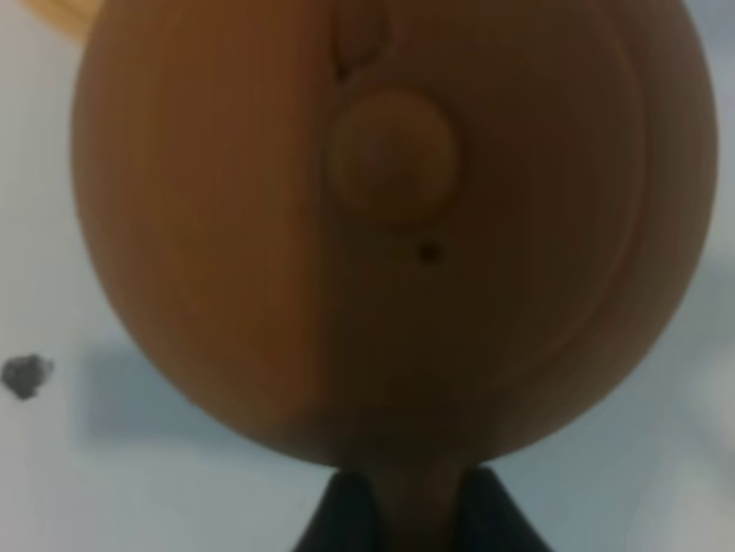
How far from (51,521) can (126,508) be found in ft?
0.052

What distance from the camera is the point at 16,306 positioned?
184mm

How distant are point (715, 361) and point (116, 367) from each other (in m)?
0.168

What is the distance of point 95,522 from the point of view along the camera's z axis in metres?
0.191

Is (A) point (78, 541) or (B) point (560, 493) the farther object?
(B) point (560, 493)

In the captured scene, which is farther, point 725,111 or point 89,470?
point 725,111

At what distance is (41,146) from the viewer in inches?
7.25

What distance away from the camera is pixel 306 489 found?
0.683 ft

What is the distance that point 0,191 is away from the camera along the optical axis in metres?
0.182

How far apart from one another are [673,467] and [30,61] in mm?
198

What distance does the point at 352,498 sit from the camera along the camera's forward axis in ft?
0.342

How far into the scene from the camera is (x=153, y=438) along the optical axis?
7.68 inches

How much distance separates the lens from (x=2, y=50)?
18.1 cm

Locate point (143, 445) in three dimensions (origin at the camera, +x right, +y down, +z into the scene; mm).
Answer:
(-51, 38, 194)

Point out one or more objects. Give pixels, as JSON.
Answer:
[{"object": "teapot", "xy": [397, 186]}]

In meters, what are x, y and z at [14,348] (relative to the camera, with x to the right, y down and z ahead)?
(-0.076, 0.016, 0.184)

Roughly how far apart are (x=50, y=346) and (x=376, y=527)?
109mm
